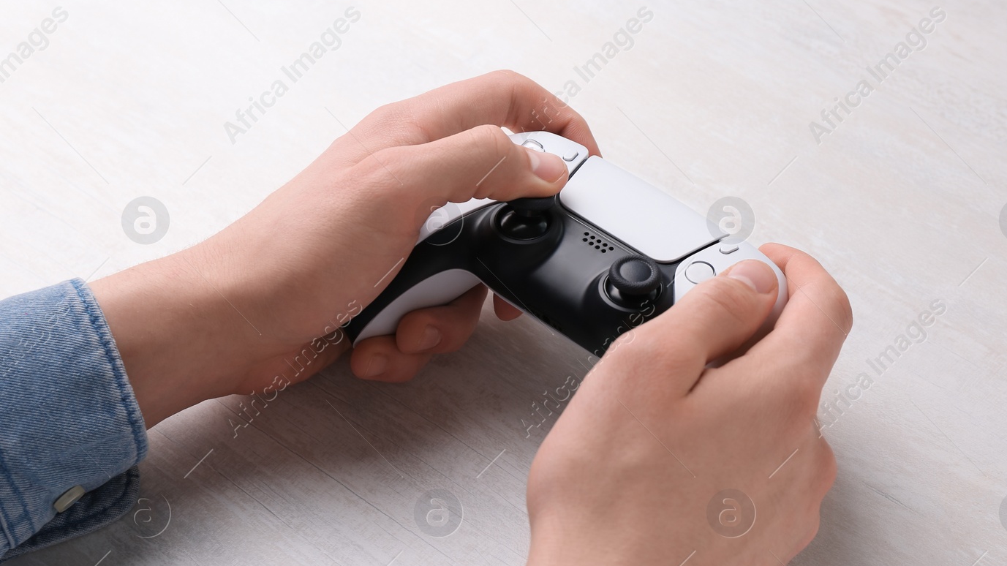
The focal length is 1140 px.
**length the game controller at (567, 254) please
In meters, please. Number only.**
0.145

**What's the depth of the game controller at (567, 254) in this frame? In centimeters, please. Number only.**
39.1

